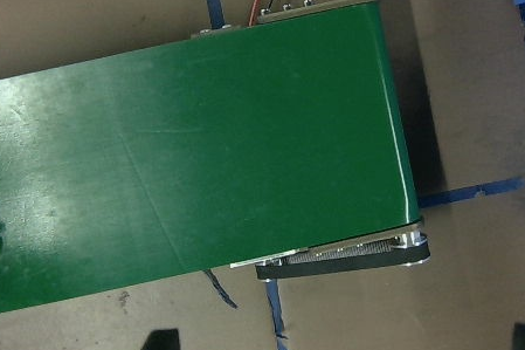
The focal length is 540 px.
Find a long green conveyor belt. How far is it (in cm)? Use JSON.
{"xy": [208, 151], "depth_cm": 35.6}
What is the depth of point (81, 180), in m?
0.354
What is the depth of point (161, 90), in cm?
35.0
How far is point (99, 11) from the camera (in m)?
0.411
